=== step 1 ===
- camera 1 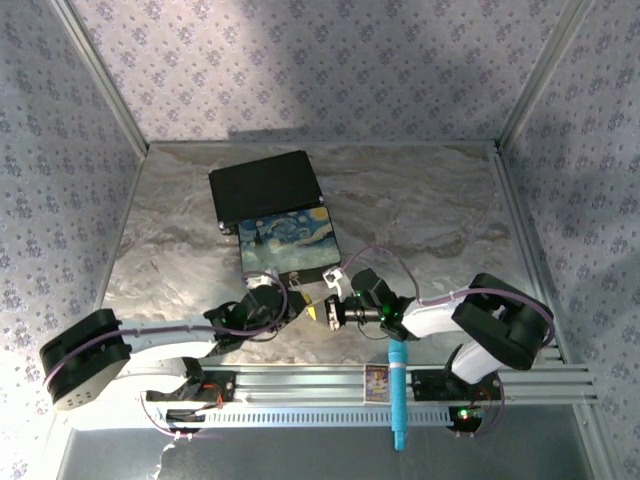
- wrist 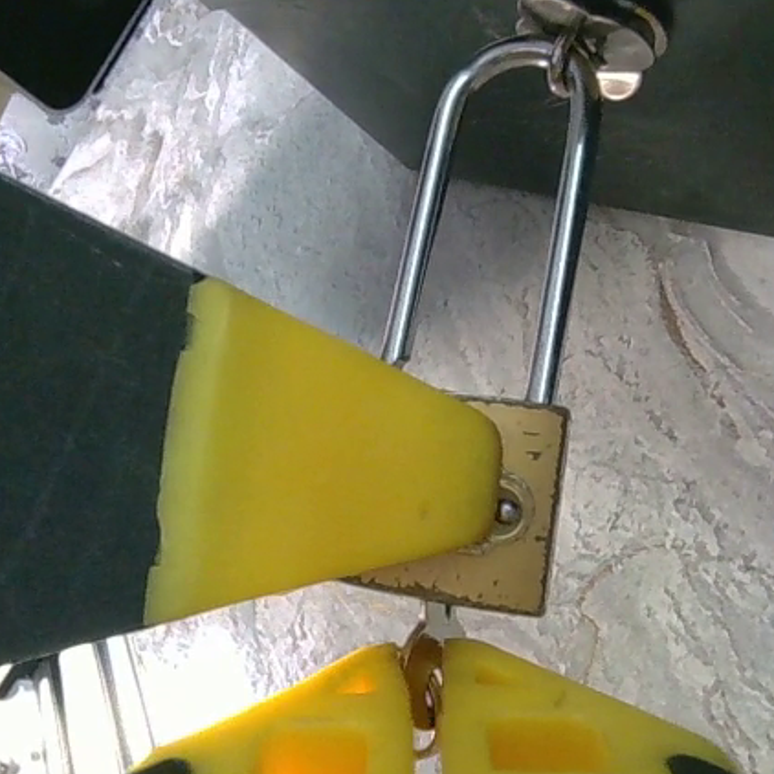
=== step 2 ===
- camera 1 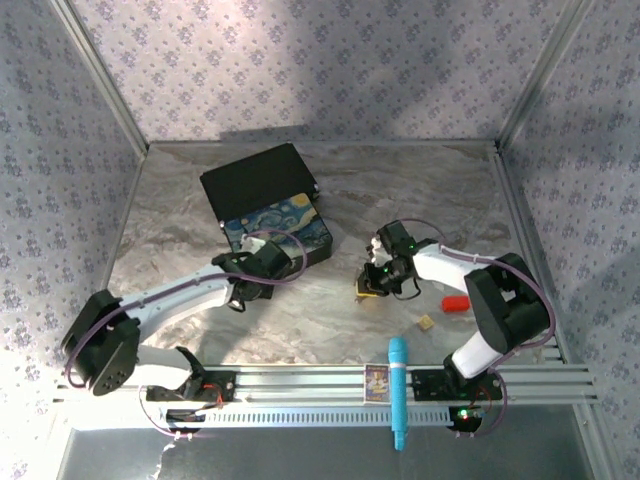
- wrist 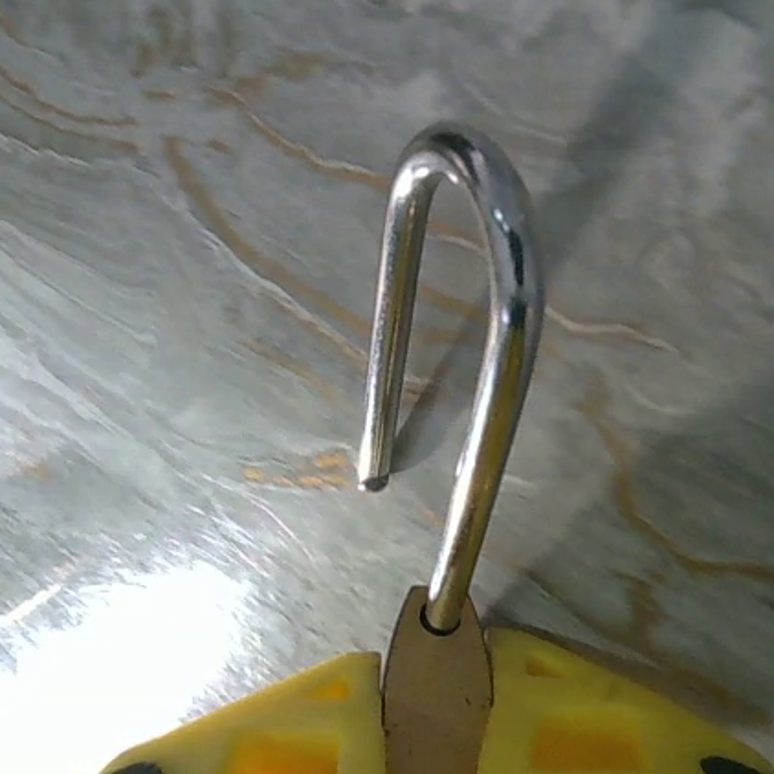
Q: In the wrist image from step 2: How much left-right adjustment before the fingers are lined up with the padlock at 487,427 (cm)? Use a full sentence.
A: The lateral offset of the padlock at 487,427 from the gripper fingertips is 0.5 cm to the right.
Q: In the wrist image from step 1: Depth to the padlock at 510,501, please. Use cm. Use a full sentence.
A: The padlock at 510,501 lies at roughly 8.6 cm from the camera.
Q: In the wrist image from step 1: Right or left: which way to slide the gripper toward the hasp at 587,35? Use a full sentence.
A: With respect to the fingers, the hasp at 587,35 is located on the right.
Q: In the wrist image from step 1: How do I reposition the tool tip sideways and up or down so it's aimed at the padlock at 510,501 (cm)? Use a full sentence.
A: To aim the arm at the padlock at 510,501, jog it 0.9 cm to the right and 2.5 cm up.
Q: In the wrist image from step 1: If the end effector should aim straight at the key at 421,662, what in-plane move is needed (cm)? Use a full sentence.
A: Depth aside, aligning with the key at 421,662 needs a move of 0.1 cm to the left and 0.9 cm up.
